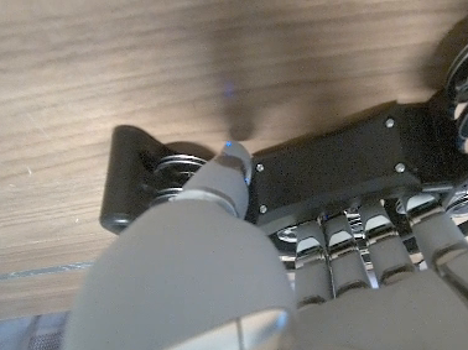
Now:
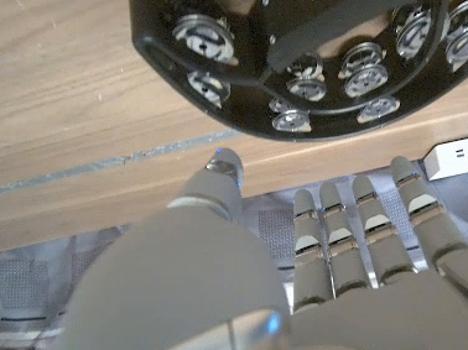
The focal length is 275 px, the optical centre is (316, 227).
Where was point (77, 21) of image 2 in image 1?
[56, 170]
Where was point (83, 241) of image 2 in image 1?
[46, 323]
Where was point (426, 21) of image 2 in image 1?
[426, 195]
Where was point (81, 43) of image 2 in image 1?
[58, 185]
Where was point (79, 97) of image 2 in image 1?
[54, 220]
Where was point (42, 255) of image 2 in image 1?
out of view
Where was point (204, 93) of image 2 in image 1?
hidden
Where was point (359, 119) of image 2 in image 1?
hidden
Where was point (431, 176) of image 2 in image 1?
hidden
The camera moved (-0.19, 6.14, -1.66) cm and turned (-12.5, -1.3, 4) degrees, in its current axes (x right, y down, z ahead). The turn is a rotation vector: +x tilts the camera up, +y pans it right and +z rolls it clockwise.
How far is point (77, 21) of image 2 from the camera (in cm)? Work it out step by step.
Match in image 1: (56, 170)
Lens distortion: small, but non-square pixels can throw off triangulation
Estimated depth: about 16.5 cm
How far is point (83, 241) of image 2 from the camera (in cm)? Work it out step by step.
Match in image 1: (46, 323)
Lens distortion: small, but non-square pixels can throw off triangulation
Estimated depth: about 63.0 cm
